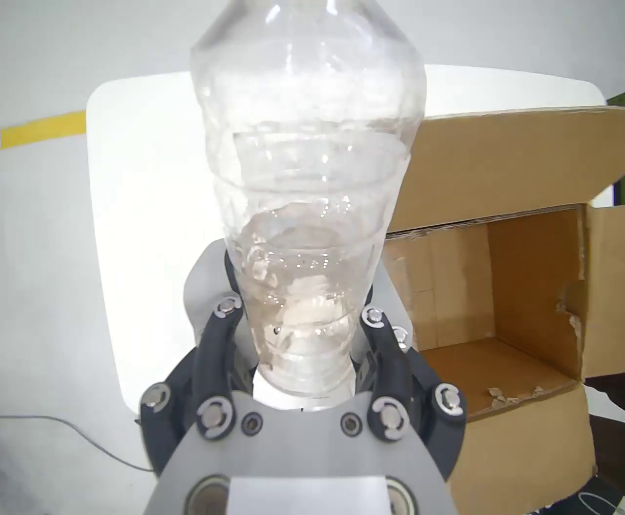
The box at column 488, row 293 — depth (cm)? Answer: 41.7 cm
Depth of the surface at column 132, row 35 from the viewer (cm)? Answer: 90.0 cm
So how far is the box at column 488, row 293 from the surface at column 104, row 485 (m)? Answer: 1.826 m
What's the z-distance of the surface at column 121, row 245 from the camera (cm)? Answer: 38.2 cm
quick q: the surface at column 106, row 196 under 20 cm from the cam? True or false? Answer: False
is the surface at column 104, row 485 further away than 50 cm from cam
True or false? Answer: True
